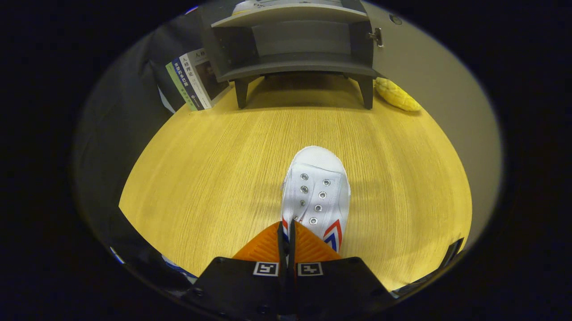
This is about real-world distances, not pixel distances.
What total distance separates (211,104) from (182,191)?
1.073ft

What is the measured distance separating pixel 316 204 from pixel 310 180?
0.030 m

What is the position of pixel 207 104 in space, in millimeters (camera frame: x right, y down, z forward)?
(-264, -229, 379)

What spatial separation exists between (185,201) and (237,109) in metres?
0.292

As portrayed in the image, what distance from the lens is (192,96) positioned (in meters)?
0.346

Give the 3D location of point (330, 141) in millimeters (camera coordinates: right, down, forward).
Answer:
(72, -51, 250)

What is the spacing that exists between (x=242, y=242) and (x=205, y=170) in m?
0.172

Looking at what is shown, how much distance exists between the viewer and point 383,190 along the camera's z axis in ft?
0.623

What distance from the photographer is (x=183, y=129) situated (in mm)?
357

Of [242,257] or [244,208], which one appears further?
[244,208]

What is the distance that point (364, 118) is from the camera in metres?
0.274

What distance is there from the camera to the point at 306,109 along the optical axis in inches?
12.10

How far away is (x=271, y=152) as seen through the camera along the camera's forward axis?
0.841ft

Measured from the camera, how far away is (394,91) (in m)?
0.260

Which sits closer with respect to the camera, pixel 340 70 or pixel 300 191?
pixel 300 191

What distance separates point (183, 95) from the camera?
34.0cm

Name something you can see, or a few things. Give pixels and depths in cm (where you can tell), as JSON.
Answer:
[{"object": "shoe cabinet", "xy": [294, 49]}, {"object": "books", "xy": [194, 80], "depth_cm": 29.2}, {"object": "white shoe", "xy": [318, 187]}, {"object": "wooden tabletop", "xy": [214, 179], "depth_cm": 24.3}]

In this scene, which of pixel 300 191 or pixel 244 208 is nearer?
pixel 300 191
